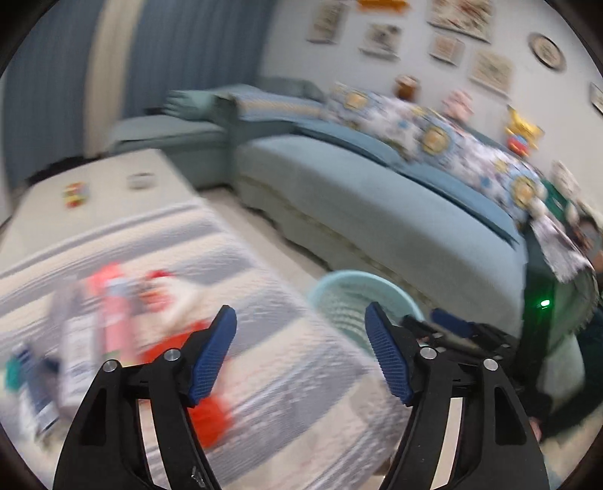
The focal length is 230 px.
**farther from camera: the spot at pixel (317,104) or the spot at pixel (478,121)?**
spot at pixel (317,104)

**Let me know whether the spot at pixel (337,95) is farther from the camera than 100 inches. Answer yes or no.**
no

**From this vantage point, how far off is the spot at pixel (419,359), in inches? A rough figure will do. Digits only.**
3

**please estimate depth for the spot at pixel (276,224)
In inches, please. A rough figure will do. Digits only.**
49

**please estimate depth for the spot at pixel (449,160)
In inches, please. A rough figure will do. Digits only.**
37

